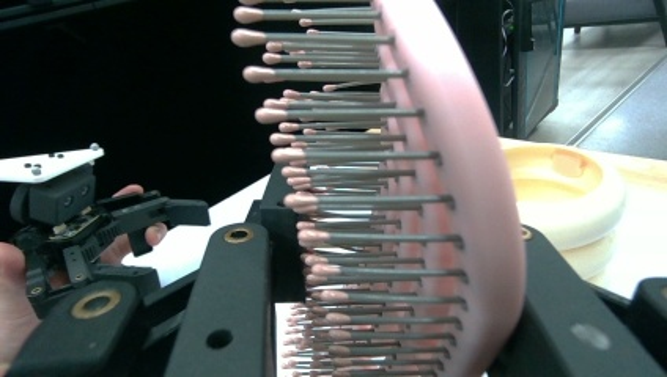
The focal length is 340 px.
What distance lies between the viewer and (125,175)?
105.0cm

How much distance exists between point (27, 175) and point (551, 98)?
2127mm

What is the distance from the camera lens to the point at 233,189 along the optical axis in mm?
1253

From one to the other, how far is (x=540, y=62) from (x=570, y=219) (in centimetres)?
170.8

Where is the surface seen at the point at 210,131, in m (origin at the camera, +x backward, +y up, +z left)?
(-1.139, 0.195, 0.410)

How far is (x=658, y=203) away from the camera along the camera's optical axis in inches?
12.24

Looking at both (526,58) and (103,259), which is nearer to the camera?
(103,259)

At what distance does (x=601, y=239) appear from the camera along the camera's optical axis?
0.21 m

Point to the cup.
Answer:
[567, 195]

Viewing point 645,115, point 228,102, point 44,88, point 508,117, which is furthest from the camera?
point 645,115

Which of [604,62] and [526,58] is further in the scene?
[604,62]

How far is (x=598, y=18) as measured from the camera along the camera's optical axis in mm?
2560

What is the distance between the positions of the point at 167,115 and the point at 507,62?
1.31 metres

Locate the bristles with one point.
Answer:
(354, 204)

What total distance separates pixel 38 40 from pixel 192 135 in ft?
1.43

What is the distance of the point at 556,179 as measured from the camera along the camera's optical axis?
0.26 metres

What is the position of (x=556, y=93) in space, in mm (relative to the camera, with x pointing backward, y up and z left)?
(-1829, 519, -1207)

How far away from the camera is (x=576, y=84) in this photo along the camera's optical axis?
221.5 centimetres

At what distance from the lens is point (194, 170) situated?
115.6cm
